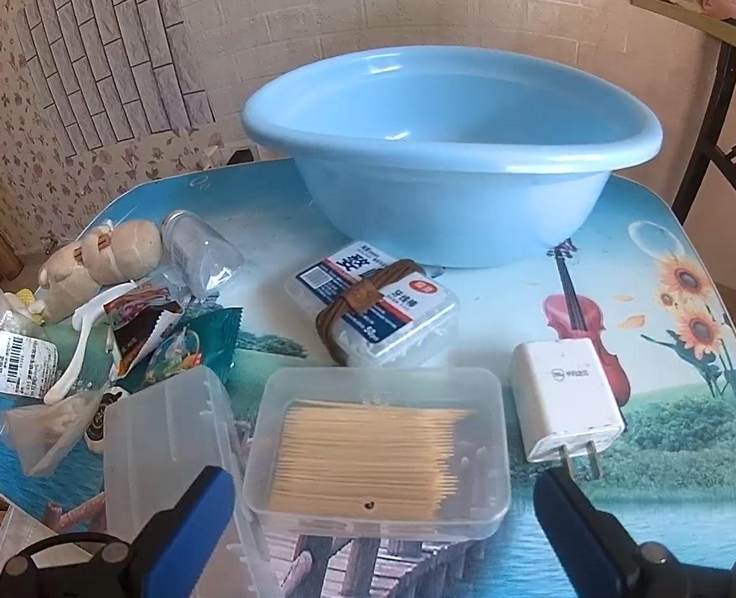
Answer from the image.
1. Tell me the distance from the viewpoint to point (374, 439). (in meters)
0.159 m.
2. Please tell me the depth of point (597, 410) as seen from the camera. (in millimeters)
129 mm.
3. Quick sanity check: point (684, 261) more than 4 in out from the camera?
Yes.
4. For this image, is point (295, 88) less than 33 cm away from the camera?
Yes.
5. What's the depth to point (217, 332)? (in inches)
7.8 in.
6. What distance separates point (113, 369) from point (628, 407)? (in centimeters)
28.3 cm.
